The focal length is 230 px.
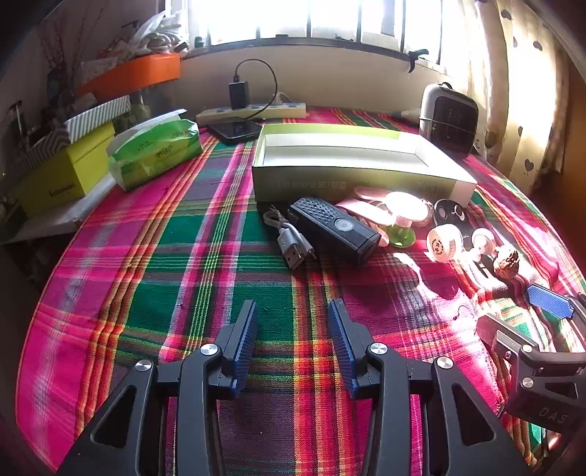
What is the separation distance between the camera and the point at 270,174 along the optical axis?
17.8cm

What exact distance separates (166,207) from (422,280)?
242mm

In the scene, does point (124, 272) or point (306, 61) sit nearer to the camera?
point (124, 272)

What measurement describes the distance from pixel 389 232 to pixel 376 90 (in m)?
0.590

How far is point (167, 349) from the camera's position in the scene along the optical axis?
0.108m

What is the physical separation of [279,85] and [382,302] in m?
0.619

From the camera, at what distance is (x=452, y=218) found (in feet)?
0.553

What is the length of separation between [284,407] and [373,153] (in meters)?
0.317

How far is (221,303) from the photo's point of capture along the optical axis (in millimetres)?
132

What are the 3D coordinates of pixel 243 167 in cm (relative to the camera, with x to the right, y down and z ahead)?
(-5.9, -9.8, 25.5)

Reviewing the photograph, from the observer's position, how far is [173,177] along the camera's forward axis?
0.251 m

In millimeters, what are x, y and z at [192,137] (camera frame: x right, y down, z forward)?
(-140, -155, 265)

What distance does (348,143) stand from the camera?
0.297 metres

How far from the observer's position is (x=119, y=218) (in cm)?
19.6

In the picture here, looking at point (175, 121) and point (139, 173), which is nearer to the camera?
point (139, 173)

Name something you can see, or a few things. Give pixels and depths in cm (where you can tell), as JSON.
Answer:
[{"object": "grey USB cable", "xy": [291, 242]}, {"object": "green tissue pack", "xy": [156, 150], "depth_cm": 24.2}, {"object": "phone", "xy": [236, 130], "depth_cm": 34.4}, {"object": "walnut", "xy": [506, 261]}, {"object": "white round cap", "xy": [443, 244], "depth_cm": 14.0}]

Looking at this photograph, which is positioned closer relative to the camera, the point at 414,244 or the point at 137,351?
the point at 137,351

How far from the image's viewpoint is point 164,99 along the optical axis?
0.430 meters
